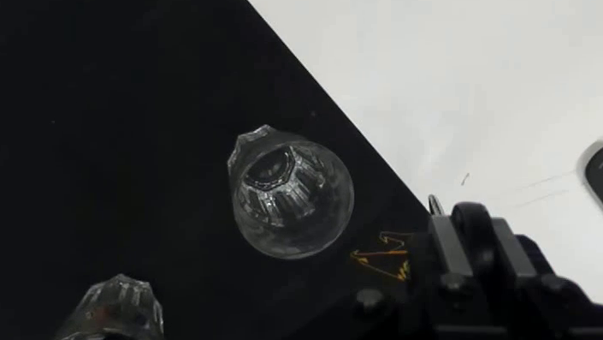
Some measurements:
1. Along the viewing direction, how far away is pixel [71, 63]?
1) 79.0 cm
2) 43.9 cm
2
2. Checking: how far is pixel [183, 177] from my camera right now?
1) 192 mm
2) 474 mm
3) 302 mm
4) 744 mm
2
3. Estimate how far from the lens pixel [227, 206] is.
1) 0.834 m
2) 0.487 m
2
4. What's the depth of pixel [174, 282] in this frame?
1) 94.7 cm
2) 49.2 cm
2
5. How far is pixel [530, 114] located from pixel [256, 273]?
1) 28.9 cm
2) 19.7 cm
1
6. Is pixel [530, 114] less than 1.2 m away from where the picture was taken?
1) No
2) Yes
2
